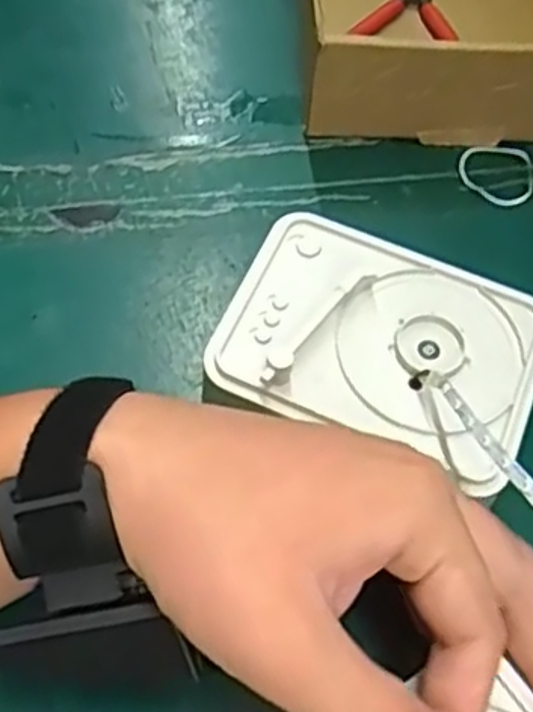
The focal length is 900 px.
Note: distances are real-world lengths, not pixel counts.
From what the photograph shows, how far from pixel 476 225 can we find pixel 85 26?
0.25 metres

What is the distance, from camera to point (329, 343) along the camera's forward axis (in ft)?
1.22

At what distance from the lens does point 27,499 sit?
27.0 cm

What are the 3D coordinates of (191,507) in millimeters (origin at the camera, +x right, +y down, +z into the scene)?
(-22, 42, 263)

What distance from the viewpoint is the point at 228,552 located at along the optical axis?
25.6 centimetres

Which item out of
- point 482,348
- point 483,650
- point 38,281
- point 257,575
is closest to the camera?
point 257,575

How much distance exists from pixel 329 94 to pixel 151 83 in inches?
4.09

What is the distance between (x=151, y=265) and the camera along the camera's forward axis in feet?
1.43

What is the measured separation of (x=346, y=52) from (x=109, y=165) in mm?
136

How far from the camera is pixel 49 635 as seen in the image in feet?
0.98

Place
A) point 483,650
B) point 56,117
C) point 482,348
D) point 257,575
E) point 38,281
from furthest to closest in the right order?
point 56,117, point 38,281, point 482,348, point 483,650, point 257,575

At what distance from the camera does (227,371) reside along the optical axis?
1.194 feet

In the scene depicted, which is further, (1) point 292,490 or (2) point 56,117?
(2) point 56,117

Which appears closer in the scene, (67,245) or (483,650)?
(483,650)

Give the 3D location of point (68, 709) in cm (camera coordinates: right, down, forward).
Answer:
(-7.2, 12.6, 33.6)

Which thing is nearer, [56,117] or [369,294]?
[369,294]

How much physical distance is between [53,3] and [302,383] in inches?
11.79

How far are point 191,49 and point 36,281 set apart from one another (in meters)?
0.17

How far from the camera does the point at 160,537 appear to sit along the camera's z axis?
0.861ft

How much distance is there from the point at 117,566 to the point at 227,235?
0.656 ft

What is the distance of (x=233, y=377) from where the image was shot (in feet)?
1.19

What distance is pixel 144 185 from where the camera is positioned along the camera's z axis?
18.06 inches

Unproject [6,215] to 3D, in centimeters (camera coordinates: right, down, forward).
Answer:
(-13.1, -7.1, 44.5)
